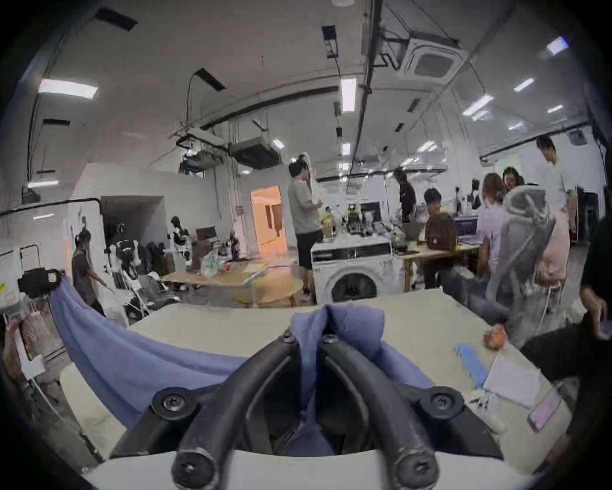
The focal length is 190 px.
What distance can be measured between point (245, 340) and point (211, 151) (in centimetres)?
619.8

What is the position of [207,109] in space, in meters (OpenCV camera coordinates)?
(-3.195, -4.435, 4.451)

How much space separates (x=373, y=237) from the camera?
1.422 metres

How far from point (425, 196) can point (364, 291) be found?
54.82 inches

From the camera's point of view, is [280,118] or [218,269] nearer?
[218,269]

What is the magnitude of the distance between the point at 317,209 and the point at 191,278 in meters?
1.506

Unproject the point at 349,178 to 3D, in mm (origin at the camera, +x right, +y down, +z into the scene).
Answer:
(1889, -2925, 7647)

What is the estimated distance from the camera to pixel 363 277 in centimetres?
132.6

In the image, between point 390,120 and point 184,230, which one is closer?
point 184,230

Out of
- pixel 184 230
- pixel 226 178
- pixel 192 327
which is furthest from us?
pixel 226 178

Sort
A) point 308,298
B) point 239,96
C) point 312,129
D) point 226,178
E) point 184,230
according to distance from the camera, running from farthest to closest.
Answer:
point 312,129 > point 226,178 > point 239,96 > point 184,230 > point 308,298

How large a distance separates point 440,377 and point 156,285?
8.607ft

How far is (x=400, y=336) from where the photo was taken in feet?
2.045

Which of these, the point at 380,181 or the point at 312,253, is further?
the point at 380,181

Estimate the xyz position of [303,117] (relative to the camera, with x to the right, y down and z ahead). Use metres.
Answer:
(-0.081, -5.052, 6.246)

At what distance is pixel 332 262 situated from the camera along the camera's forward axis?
51.30 inches

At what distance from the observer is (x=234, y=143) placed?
5.462m

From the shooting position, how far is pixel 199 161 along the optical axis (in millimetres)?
4688

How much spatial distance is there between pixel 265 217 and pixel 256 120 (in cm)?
382.4

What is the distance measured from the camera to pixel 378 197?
754.1 centimetres

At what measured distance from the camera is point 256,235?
6.468 metres

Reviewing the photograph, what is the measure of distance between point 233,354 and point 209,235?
5365mm

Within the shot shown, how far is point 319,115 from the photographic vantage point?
6.245 meters
